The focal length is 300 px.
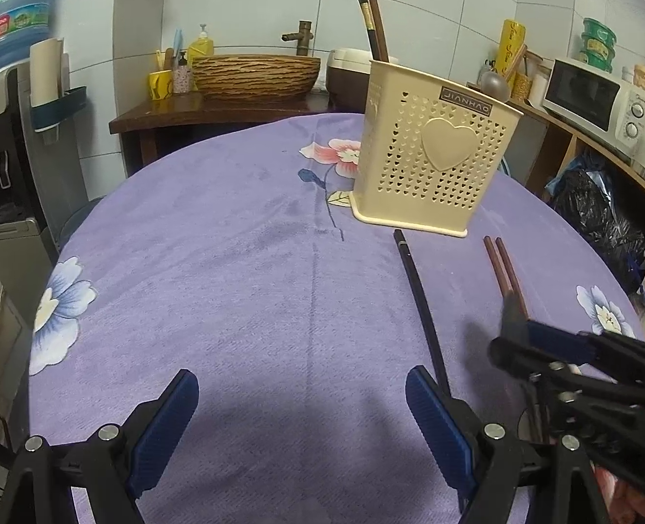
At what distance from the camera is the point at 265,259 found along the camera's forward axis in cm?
22.9

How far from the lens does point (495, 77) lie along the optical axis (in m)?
0.23

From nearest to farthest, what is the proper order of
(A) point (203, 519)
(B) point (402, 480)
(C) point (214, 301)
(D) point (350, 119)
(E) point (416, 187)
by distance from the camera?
(A) point (203, 519) → (B) point (402, 480) → (C) point (214, 301) → (E) point (416, 187) → (D) point (350, 119)

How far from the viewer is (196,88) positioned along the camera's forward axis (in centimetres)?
85.2

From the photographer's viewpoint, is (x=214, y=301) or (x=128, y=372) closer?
(x=128, y=372)

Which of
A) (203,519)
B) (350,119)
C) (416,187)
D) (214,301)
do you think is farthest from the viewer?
(350,119)

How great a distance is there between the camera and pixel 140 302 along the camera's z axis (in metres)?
0.18

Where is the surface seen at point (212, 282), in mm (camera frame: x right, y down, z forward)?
(-78, 14, 201)

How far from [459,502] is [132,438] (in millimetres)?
159

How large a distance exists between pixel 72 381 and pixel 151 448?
118mm

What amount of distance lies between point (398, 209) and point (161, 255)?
0.22 m

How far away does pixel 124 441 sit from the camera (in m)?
0.06

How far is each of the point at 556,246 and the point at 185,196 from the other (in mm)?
505

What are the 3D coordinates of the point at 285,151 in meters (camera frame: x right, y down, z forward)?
(-0.050, -0.157, 0.404)

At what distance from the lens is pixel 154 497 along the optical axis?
9.0 centimetres

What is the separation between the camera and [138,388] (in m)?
0.13

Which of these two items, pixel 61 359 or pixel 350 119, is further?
pixel 350 119

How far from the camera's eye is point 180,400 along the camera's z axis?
8.7cm

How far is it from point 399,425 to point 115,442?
139mm

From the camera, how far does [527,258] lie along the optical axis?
1.001 ft

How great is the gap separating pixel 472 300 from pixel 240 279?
189 mm

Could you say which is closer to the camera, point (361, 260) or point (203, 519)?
point (203, 519)

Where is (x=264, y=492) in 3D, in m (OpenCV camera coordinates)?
(-0.025, 0.106, 0.107)
